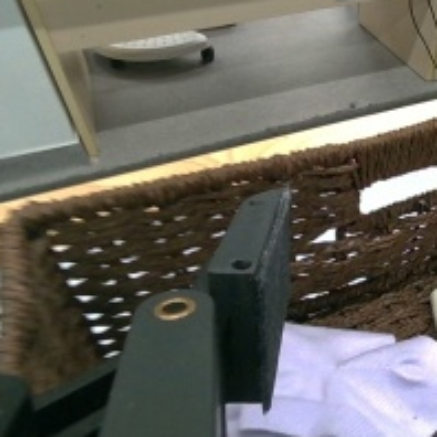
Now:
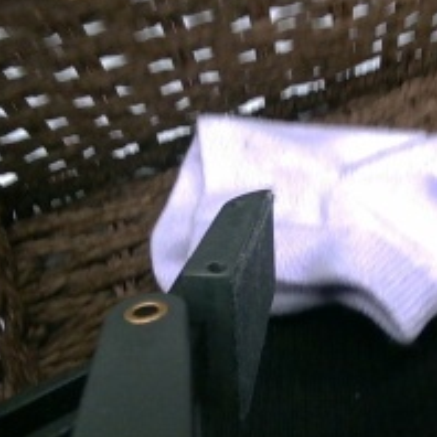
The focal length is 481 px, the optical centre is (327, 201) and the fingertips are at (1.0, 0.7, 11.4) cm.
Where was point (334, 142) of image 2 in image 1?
[333, 342]
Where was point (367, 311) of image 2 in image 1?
out of view
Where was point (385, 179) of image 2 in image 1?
[363, 371]
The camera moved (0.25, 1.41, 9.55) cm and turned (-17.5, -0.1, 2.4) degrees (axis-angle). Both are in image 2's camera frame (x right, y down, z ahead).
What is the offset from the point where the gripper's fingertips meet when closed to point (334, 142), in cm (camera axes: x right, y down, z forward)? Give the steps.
In image 1: (333, 342)
Lens distortion: small
Corrected for the turn = (333, 342) rotated by (17.5, 0.1, -2.4) degrees = (336, 191)
Shift in y = 191 - 142 = 49 px
Pixels from centre = 191 - 201 = -10 px
Depth = (focal length × move down - pixels from centre × move ahead) / shift = (481 × 1.41 - (-10) × 9.55) / 49 = (678.21 - (-95.5)) / 49 = 773.71 / 49 = 15.8 cm
Right of the camera = (x - centre x) × depth / focal length = (334 - 327) × 15.8 / 481 = 0.2 cm
Down from the camera = (y - centre y) × depth / focal length = (142 - 201) × 15.8 / 481 = -1.9 cm
From the fingertips = (right, down, depth) - fingertips = (0.2, -1.9, 15.8) - (1.0, 0.7, 11.4) = (-0.8, -2.6, 4.4) cm
If I closed now, would that point be between the fingertips? no
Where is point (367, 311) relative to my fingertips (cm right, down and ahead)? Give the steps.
In image 1: out of view, so can't triangulate
Depth ≈ 11.9 cm
Right of the camera = (x - centre x) × depth / focal length = (367 - 327) × 11.9 / 481 = 1.0 cm
Down from the camera = (y - centre y) × depth / focal length = (311 - 201) × 11.9 / 481 = 2.7 cm
From the fingertips = (right, down, depth) - fingertips = (1.0, 2.7, 11.9) - (1.0, 0.7, 11.4) = (0.0, 2.0, 0.5) cm
If I closed now, would that point be between the fingertips? no
